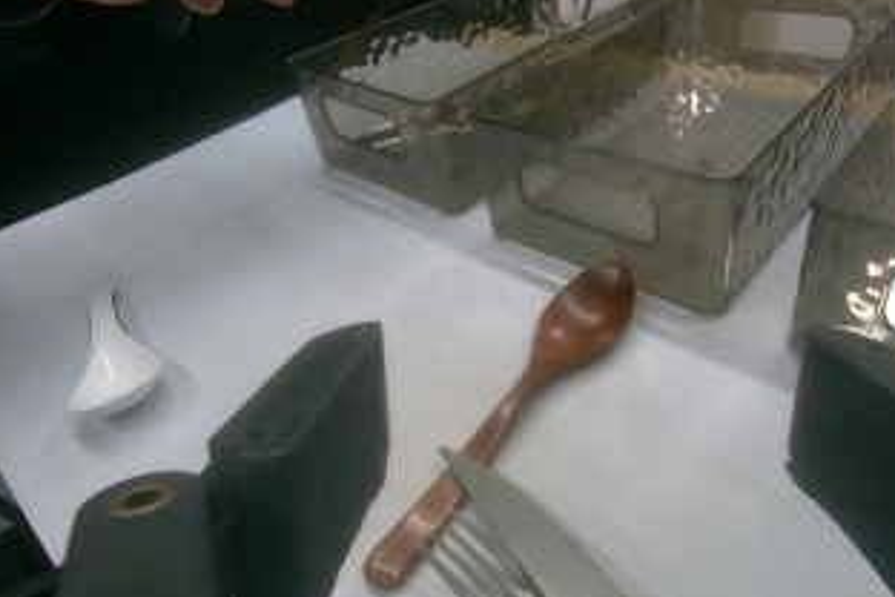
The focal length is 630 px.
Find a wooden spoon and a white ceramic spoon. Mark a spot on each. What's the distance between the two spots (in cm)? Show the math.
Wooden spoon: pixel (586, 314), depth ≈ 29.2 cm
White ceramic spoon: pixel (121, 374), depth ≈ 31.0 cm
Gap across the image ≈ 23.2 cm
Depth gap = 31.0 − 29.2 = 1.8 cm
Total distance = √(gap across the image² + depth gap²) = √(23.2² + 1.8²) = 23.3 cm
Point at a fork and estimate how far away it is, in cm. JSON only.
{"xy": [486, 575], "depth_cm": 22.0}
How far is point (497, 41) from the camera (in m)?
0.562
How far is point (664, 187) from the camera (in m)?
0.270
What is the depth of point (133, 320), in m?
0.360
